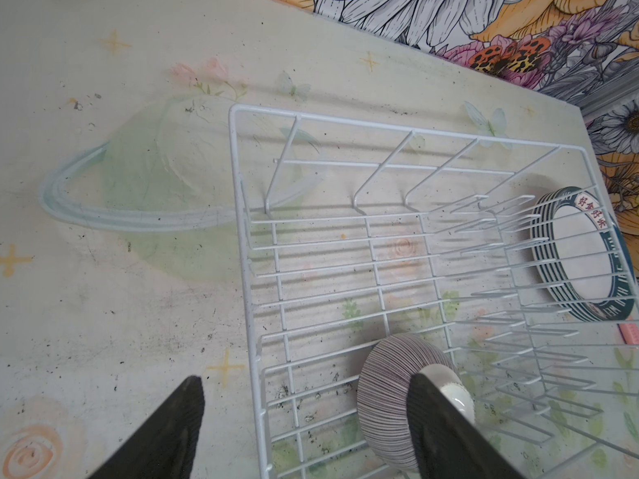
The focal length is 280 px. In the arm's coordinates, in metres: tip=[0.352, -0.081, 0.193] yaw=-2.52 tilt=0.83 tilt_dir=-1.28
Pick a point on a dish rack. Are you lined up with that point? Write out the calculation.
Dish rack: at (400, 250)
Spot straight below the gripper: (238, 354)
Gap right in the picture ≈ 0.195 m
Gap up in the picture ≈ 0.109 m
Picture right, in the arm's axes = (cos(yaw), sin(yaw)) = (cos(-2.52), sin(-2.52)) = (-0.813, -0.582)
Picture up, in the arm's axes = (-sin(yaw), cos(yaw)) = (0.582, -0.813)
Move = gap right × picture right + gap up × picture up = 0.195 × (-0.813, -0.582) + 0.109 × (0.582, -0.813) = (-0.095, -0.202) m
New position = tip + move = (0.352, -0.081) + (-0.095, -0.202) = (0.257, -0.283) m
Distance to move = √((-0.095)² + (-0.202)²) = 0.223 m
Lined up (within 0.02 m)? 0.223 ≥ 0.02, so no
